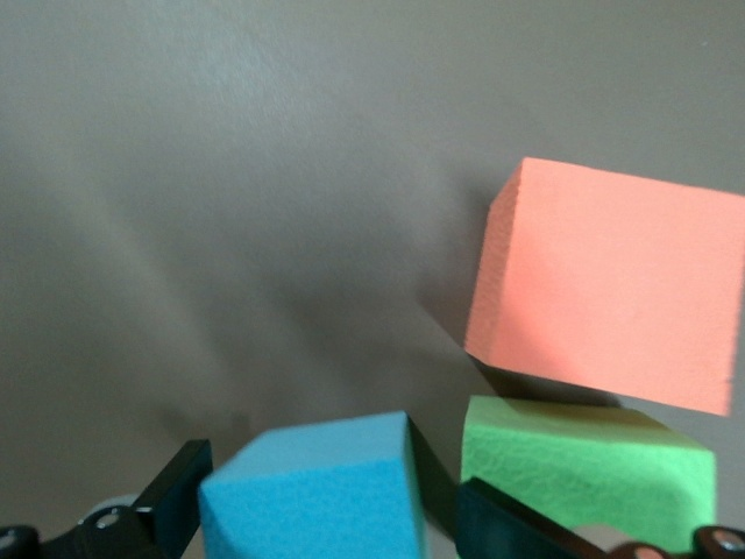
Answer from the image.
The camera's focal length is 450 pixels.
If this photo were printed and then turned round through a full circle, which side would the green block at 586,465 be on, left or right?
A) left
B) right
B) right
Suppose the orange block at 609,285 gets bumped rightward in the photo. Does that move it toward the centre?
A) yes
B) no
B) no
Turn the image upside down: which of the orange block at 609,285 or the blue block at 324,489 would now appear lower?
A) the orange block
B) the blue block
A) the orange block
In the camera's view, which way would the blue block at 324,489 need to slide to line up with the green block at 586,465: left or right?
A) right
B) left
A) right
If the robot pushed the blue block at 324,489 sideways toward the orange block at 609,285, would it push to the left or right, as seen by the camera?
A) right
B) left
A) right
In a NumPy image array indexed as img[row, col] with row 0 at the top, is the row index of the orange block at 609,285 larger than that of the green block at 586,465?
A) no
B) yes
A) no
